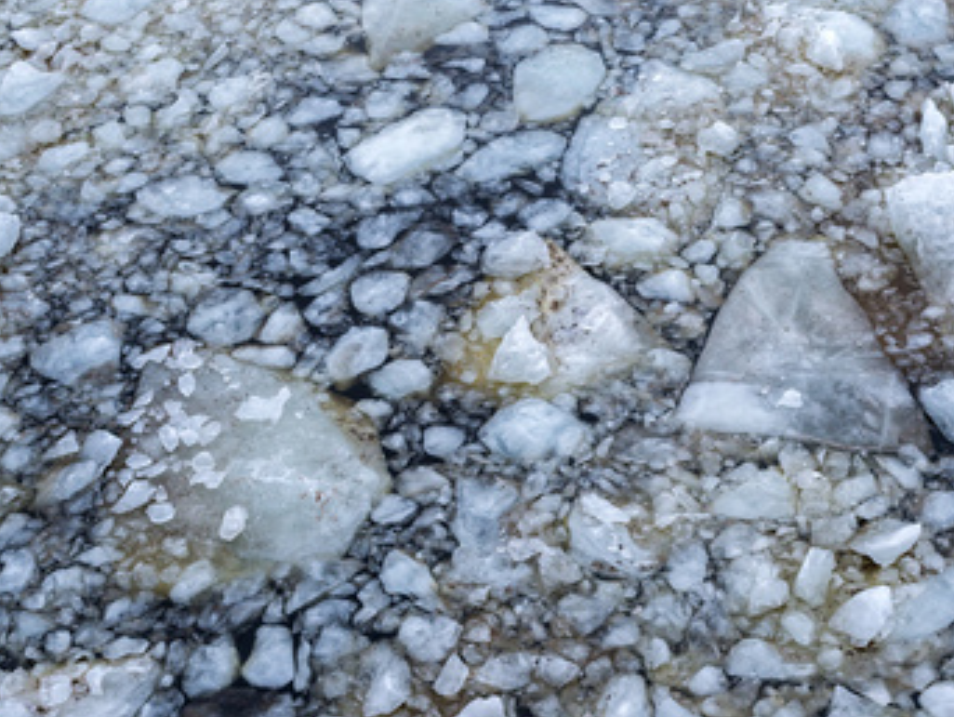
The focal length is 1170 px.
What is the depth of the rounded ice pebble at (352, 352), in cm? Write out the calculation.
Edge pixels: (324, 373), (387, 332)
Physical span ~ 13.7 cm
Span in the image = sqrt((387 - 324)**2 + (373 - 332)**2) = 75 px
Depth = focal length * physical span / span in the image = 1170 * 13.7 / 75 = 213.7 cm
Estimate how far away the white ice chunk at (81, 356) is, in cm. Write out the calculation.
Edge pixels: (33, 369), (120, 334)
Physical span ~ 17.4 cm
Span in the image = sqrt((120 - 33)**2 + (369 - 334)**2) = 94 px
Depth = focal length * physical span / span in the image = 1170 * 17.4 / 94 = 216.6 cm
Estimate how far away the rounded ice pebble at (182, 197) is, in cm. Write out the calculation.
Edge pixels: (138, 206), (228, 191)
Physical span ~ 18.8 cm
Span in the image = sqrt((228 - 138)**2 + (206 - 191)**2) = 91 px
Depth = focal length * physical span / span in the image = 1170 * 18.8 / 91 = 241.7 cm
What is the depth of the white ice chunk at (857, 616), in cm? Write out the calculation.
Edge pixels: (889, 587), (844, 637)
Physical span ~ 10.2 cm
Span in the image = sqrt((889 - 844)**2 + (637 - 587)**2) = 67 px
Depth = focal length * physical span / span in the image = 1170 * 10.2 / 67 = 178.1 cm
